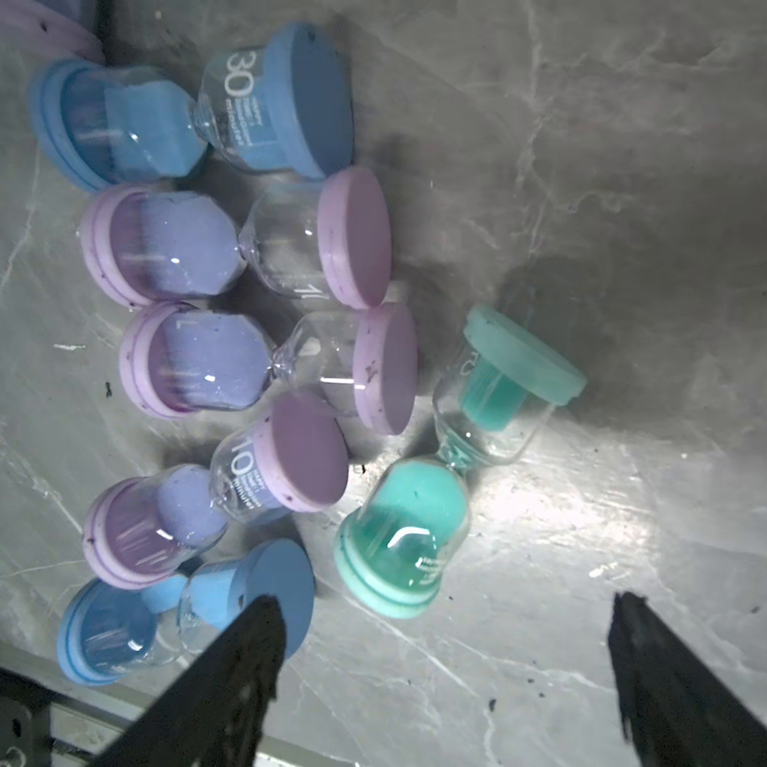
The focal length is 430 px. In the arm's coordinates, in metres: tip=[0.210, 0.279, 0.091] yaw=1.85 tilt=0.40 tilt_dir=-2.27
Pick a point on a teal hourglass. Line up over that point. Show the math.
Teal hourglass: pixel (456, 459)
Spot straight below the gripper: (487, 481)
Offset right in the picture ~ -0.009 m
Offset up in the picture ~ 0.014 m
Picture right, in the arm's axes = (cos(yaw), sin(yaw)) = (cos(1.85), sin(1.85)) = (-0.276, 0.961)
Picture up, in the arm's axes = (-sin(yaw), cos(yaw)) = (-0.961, -0.276)
Move = offset right * picture right + offset up * picture up = -0.009 * (-0.276, 0.961) + 0.014 * (-0.961, -0.276) = (-0.011, -0.013) m
Goal = tip + move = (0.210, 0.279) + (-0.011, -0.013) = (0.199, 0.266) m
Distance to move = sqrt((-0.011)**2 + (-0.013)**2) = 0.017 m
Lined up before moving (within 0.02 m)? 0.017 < 0.02, so yes
